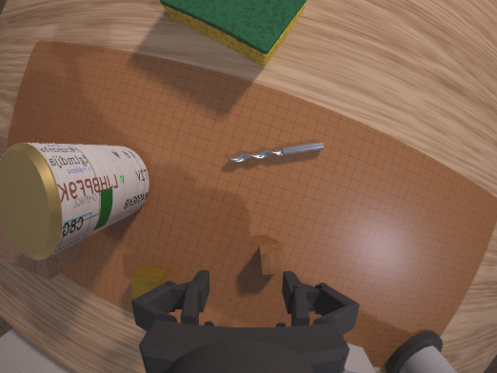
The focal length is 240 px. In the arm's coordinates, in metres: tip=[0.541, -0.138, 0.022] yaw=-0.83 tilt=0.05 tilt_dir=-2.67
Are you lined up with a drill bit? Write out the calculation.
Drill bit: at (280, 151)
Spot straight below the gripper: (247, 257)
Error right in the image ≈ 0.026 m
Error up in the image ≈ 0.095 m
Image right, in the arm's axes = (cos(yaw), sin(yaw)) = (cos(-0.83), sin(-0.83)) = (0.675, -0.738)
Image up, in the arm's axes = (-sin(yaw), cos(yaw)) = (0.738, 0.675)
Move = error right · image right + error up · image up = 0.026 · (0.675, -0.738) + 0.095 · (0.738, 0.675) = (0.088, 0.045) m
New position = tip + move = (0.541, -0.138) + (0.088, 0.045) = (0.629, -0.093) m
Distance to move = √(0.088² + 0.045²) = 0.099 m
Lined up (within 0.02 m)? 0.099 ≥ 0.02, so no
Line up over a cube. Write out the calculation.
Cube: at (272, 259)
Spot straight below the gripper: (247, 257)
Error right in the image ≈ 0.022 m
Error up in the image ≈ 0.007 m
Image right, in the arm's axes = (cos(yaw), sin(yaw)) = (cos(-0.83), sin(-0.83)) = (0.675, -0.738)
Image up, in the arm's axes = (-sin(yaw), cos(yaw)) = (0.738, 0.675)
Move = error right · image right + error up · image up = 0.022 · (0.675, -0.738) + 0.007 · (0.738, 0.675) = (0.020, -0.012) m
New position = tip + move = (0.541, -0.138) + (0.020, -0.012) = (0.561, -0.150) m
Distance to move = √(0.020² + (-0.012)²) = 0.023 m
Lined up before moving (within 0.02 m)? 0.023 ≥ 0.02, so no
